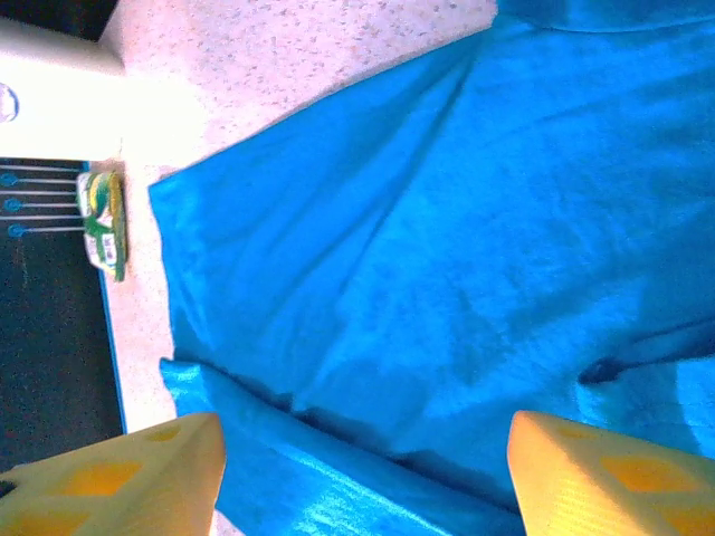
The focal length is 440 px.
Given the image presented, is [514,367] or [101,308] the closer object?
[514,367]

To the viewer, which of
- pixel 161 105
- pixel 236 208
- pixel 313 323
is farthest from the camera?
pixel 161 105

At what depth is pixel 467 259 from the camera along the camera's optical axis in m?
0.191

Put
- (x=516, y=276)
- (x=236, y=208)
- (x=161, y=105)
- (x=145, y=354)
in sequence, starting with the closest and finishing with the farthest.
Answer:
(x=516, y=276) → (x=236, y=208) → (x=161, y=105) → (x=145, y=354)

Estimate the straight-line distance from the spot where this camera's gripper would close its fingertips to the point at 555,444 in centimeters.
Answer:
3.8

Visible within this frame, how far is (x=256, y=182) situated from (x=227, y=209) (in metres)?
0.048

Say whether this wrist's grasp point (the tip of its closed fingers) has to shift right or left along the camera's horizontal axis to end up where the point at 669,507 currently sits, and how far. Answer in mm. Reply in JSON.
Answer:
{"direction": "right", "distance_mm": 40}

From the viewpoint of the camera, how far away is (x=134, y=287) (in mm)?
537

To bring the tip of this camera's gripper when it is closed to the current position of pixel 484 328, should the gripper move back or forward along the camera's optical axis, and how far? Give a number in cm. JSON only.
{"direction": "forward", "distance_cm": 9.6}

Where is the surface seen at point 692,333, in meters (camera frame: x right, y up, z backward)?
(0.105, -0.019, -0.136)

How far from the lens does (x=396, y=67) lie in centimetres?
20.9

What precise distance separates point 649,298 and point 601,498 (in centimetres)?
10.8

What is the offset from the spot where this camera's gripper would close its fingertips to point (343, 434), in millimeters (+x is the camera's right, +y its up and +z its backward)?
(-11, -63, -170)

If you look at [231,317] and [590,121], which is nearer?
[590,121]

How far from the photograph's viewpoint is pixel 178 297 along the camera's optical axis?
16.98 inches

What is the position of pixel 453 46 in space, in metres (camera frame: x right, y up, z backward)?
(0.040, 0.097, -0.187)

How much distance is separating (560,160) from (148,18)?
0.436 m

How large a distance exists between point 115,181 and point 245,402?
0.334 metres

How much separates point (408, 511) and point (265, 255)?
18.5 cm

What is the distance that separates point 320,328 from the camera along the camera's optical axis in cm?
27.1

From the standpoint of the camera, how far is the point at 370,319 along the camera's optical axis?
23.8 centimetres

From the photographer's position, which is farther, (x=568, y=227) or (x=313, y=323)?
(x=313, y=323)

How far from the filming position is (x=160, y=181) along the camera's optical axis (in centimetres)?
42.1

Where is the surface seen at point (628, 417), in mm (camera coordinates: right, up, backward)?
(90, -48, -145)

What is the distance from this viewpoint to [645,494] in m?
0.060

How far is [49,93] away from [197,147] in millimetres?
208

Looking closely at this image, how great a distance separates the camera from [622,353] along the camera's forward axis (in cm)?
15.1
